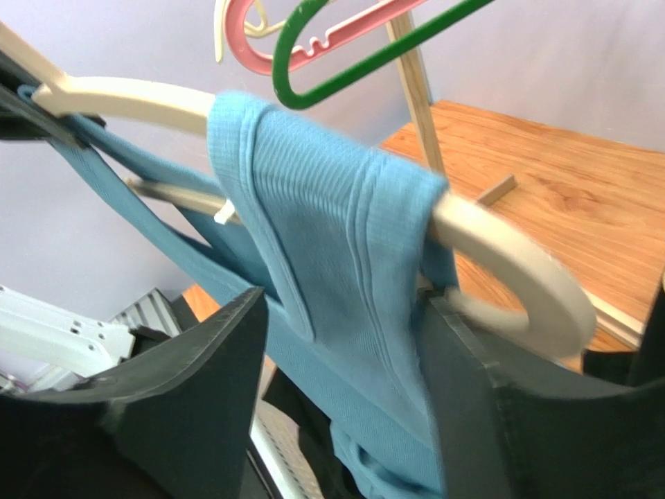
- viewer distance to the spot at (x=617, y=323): 48cm
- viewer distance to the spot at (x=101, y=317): 87cm
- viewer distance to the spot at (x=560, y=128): 79cm
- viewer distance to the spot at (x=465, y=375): 9cm
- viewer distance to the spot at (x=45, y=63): 19cm
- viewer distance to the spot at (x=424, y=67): 100cm
